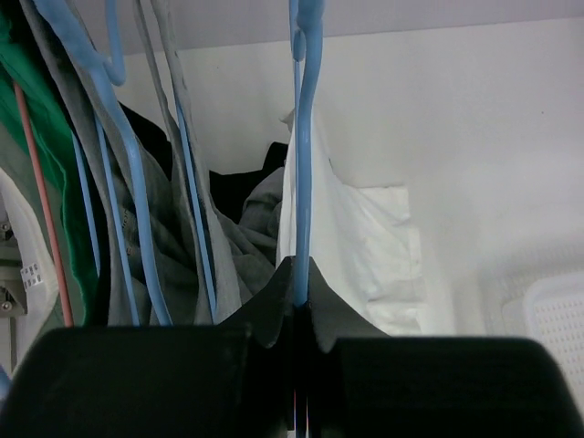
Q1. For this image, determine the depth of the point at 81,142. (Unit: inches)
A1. 8.4 in

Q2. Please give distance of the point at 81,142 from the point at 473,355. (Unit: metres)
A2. 0.240 m

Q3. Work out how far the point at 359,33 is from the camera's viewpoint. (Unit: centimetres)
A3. 59.9 cm

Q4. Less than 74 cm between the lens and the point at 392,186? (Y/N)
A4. Y

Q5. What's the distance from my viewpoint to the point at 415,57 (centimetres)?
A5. 60.6 cm

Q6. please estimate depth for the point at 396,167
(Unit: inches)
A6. 22.2 in

